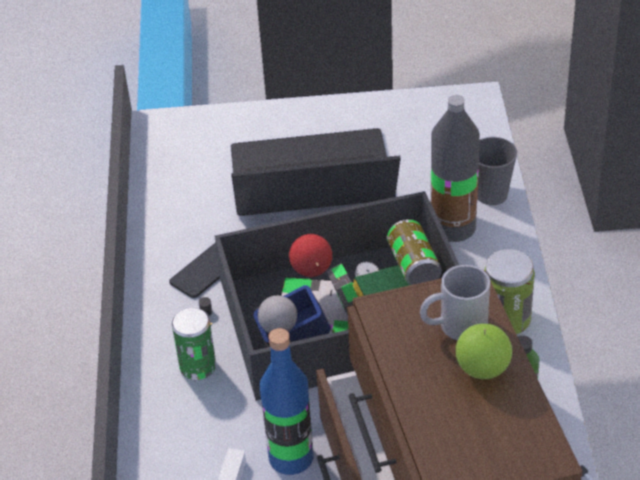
1. What's the camera depth reading for the cup located at <495, 169>?
A. 2.73 meters
B. 9.61 meters
C. 1.46 meters
D. 5.12 meters
A
2. Is the distance from the camera to the surface at <43, 220> greater than the distance to the surface at <237, 306>?
A. No
B. Yes
B
3. Which is farther away in this picture, the laptop located at <312, 178> or the bottle located at <286, 410>?
A. the bottle
B. the laptop
B
4. How far does the surface at <377, 281> lie from the point of view of this shot?
A. 2.59 meters
B. 0.33 meters
C. 1.30 meters
D. 0.66 meters
A
5. Find the distance between the bottle located at <286, 410> and the cup located at <495, 169>.
A. 2.85 meters
B. 0.73 meters
C. 1.44 meters
B
6. Depth reading at the surface at <523, 148>?
A. 1.00 meters
B. 0.49 meters
C. 2.03 meters
D. 4.15 meters
D
7. i need the depth for the jar located at <513, 285>
A. 6.03 meters
B. 2.48 meters
C. 3.87 meters
D. 1.59 meters
B
